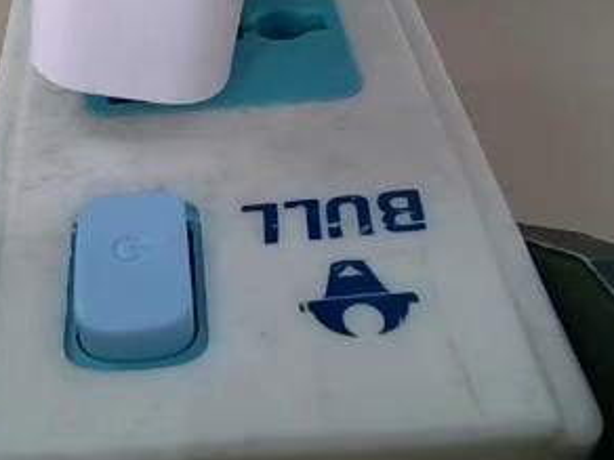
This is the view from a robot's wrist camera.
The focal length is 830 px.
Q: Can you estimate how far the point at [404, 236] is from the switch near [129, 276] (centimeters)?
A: The distance is about 2.7 cm.
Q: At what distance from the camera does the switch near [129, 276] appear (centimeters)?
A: I'd say 7.4 cm.
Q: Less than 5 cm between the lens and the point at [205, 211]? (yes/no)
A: no
